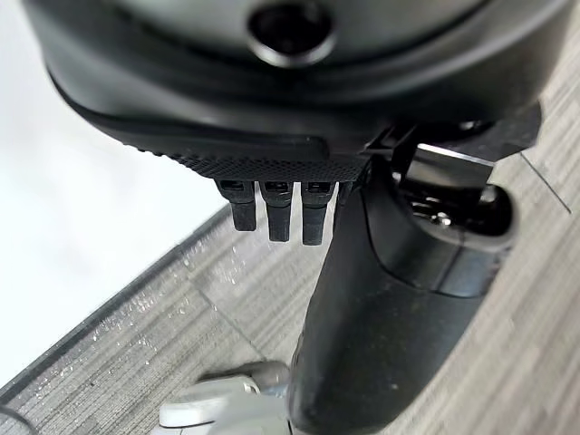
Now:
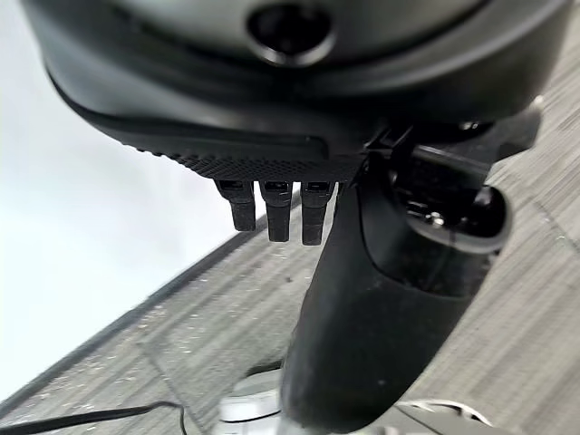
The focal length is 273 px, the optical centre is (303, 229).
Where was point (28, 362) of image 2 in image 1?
[92, 304]
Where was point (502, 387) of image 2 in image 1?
[497, 280]
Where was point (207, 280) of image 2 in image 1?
hidden
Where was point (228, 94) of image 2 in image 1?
on the gripper
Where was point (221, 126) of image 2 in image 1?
on the gripper
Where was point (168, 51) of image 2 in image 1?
on the gripper
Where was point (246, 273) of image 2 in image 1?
hidden
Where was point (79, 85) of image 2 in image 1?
on the gripper
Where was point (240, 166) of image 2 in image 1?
on the gripper
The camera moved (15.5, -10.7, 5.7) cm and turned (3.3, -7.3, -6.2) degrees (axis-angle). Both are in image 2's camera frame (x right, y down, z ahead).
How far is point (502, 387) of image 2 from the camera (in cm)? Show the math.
In image 1: (497, 280)
Lens distortion: small
Corrected for the turn = (497, 280) rotated by (-3.3, 7.3, 6.2) degrees = (550, 328)
Parallax in y = 328 − 387 = -59 px
Pixels from centre = 328 − 229 = 99 px
Depth = (focal length × move down − pixels from centre × move ahead) ÷ parallax = (273 × (-10.7) − 99 × 5.7) ÷ (-59) = (-2921.1 − 564.3) ÷ (-59) = -3485.4 ÷ (-59) = 59.1 cm
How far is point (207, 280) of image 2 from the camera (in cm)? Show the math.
In image 1: hidden, so can't triangulate
Depth ≈ 56.4 cm
